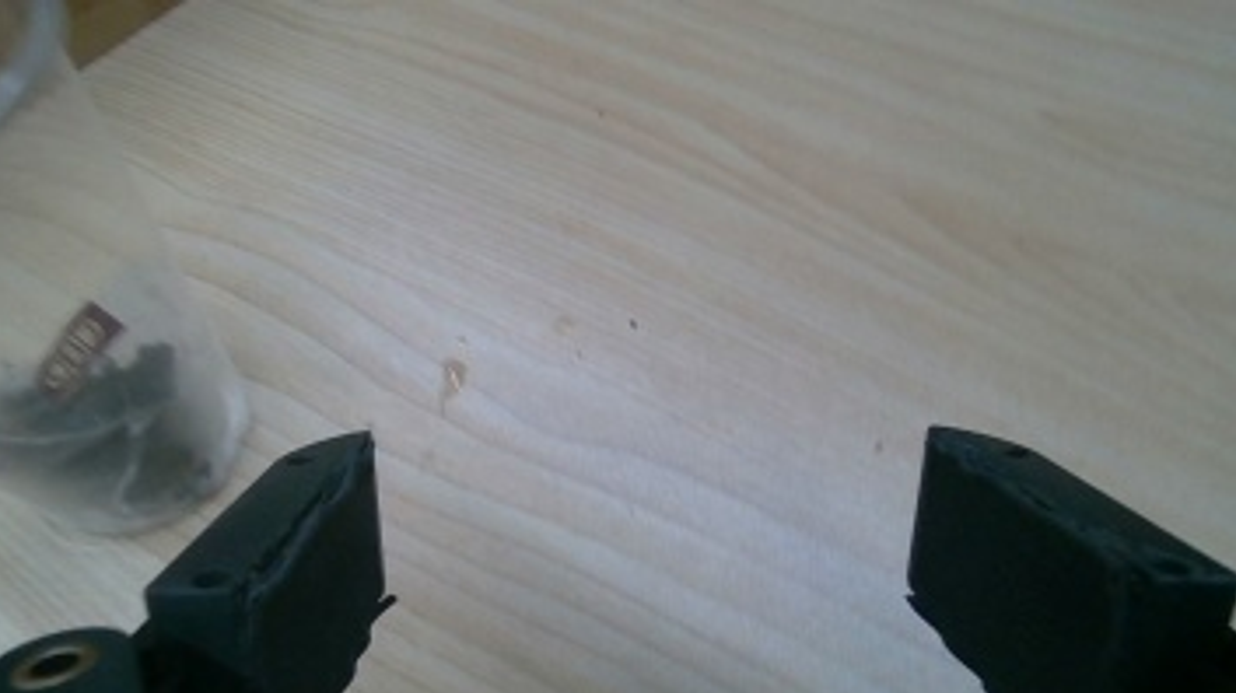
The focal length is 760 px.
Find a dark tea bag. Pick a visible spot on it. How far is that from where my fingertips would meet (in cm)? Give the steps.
Where the fingertips would meet: pixel (643, 464), depth ≈ 11.2 cm
Dark tea bag: pixel (106, 397), depth ≈ 14.3 cm
Ahead = object depth - fingertip depth = 14.3 - 11.2 = 3.1 cm
Right of the fingertips ≈ -9.9 cm
Down from the fingertips ≈ -1.1 cm
Distance = sqrt(ahead^2 + right^2 + down^2) = sqrt(3.1^2 + (-9.9)^2 + (-1.1)^2) = 10.4 cm
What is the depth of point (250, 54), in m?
0.254
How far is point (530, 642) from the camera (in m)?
0.150
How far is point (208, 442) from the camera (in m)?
0.164
